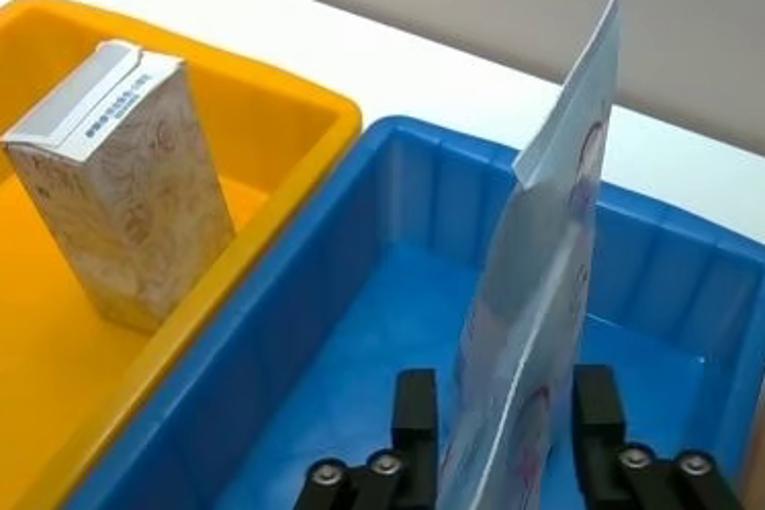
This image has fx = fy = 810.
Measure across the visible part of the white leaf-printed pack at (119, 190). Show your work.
Physical span ≈ 6.4 cm
Endpoints: (52, 230), (203, 141)
Span in pixels = √((203 − 52)² + (230 − 141)²) = 175 px
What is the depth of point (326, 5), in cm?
49.6
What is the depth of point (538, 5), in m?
0.448
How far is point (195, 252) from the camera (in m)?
0.332
